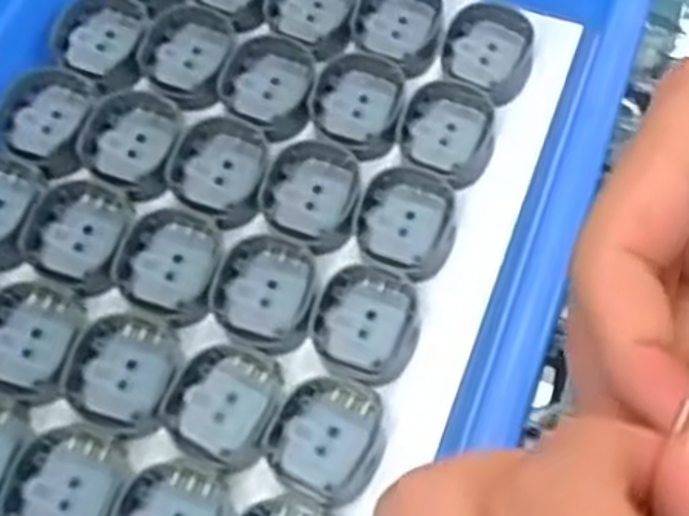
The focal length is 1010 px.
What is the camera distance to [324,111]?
285mm

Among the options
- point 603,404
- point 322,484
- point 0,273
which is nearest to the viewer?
point 603,404

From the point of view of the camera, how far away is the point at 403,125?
281 millimetres

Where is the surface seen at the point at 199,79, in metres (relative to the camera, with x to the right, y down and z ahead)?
(-0.041, -0.051, 0.294)

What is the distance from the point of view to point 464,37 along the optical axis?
292 millimetres

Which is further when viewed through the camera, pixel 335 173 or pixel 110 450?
pixel 335 173

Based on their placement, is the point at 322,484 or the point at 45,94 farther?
the point at 45,94

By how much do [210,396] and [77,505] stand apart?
38 mm

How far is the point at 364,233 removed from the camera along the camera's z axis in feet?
0.881

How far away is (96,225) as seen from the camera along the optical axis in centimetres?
27.8

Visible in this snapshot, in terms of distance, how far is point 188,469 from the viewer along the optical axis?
0.811 feet

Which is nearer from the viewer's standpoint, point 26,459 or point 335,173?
point 26,459

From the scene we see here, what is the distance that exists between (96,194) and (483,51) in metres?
0.114

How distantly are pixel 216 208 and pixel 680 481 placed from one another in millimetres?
158

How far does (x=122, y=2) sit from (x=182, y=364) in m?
0.116

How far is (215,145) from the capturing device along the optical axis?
0.283 m

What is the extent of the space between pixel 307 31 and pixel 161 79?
0.044 metres

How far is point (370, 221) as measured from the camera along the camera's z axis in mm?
270

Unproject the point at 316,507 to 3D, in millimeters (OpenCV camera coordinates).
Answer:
(-6, 58, 241)

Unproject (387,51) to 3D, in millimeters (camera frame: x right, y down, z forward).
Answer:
(13, -61, 294)

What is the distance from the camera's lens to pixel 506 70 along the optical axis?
28.4cm

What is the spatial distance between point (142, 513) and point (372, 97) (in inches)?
4.92

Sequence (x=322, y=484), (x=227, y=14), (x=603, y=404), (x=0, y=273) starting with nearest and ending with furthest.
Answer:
1. (x=603, y=404)
2. (x=322, y=484)
3. (x=0, y=273)
4. (x=227, y=14)
